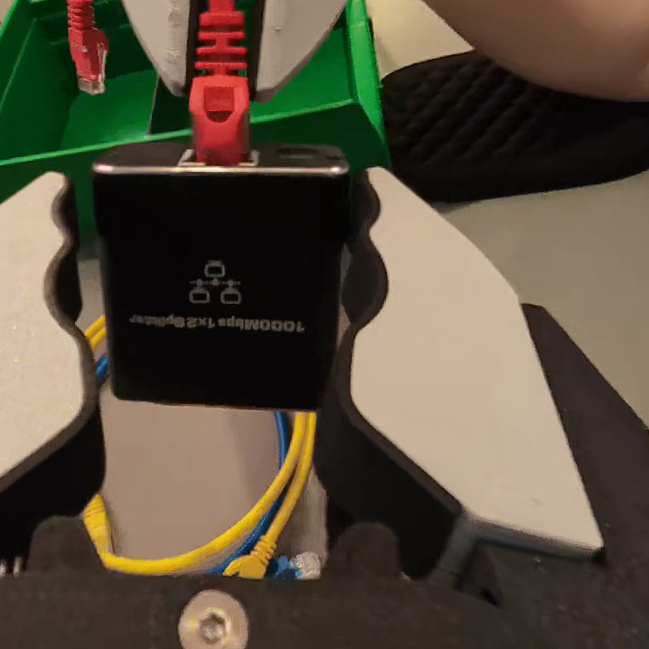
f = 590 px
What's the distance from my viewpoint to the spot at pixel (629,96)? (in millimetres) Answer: Looks like 377 mm.
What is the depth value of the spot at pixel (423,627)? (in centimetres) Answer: 5.8 cm from the camera.
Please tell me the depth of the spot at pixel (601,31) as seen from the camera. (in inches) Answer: Maybe 12.8 in.
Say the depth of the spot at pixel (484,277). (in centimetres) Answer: 10.1 cm from the camera.
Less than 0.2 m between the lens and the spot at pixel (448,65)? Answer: no
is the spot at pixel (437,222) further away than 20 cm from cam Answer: no
